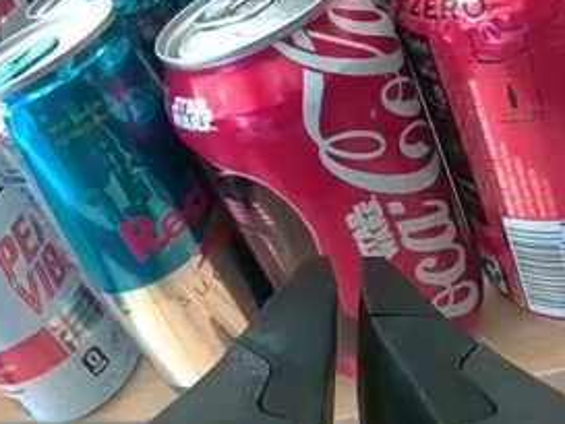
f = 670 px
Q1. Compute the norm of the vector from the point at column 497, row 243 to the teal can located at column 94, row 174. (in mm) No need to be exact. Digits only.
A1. 111

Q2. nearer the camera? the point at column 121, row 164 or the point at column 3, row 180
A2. point at column 121, row 164

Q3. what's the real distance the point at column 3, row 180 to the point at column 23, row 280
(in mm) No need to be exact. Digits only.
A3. 34

